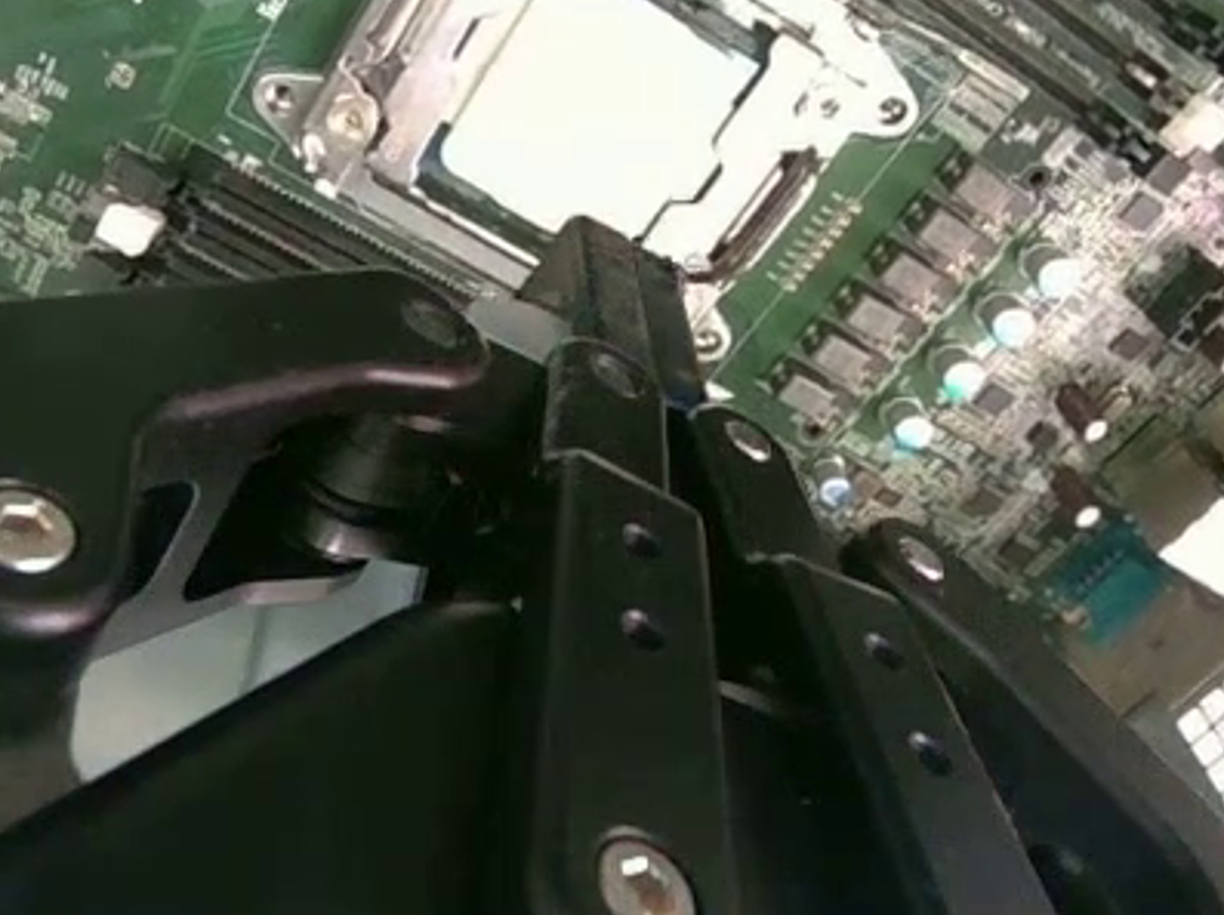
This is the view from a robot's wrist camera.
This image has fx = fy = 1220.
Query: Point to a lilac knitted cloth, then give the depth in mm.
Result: I don't see the lilac knitted cloth anywhere in the frame.
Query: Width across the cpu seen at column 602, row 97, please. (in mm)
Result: 45 mm
